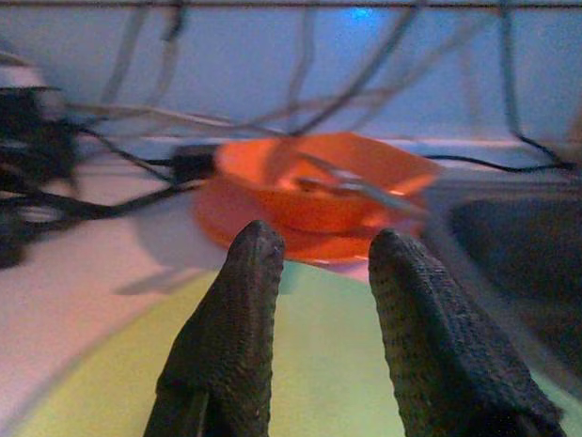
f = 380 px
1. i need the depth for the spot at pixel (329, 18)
Close to 44 centimetres.
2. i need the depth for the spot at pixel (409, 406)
Close to 7 centimetres.
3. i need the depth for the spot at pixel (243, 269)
Close to 8 centimetres.
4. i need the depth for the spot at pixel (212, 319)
Close to 7 centimetres.
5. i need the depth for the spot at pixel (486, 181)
Close to 47 centimetres.
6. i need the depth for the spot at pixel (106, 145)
Close to 49 centimetres.
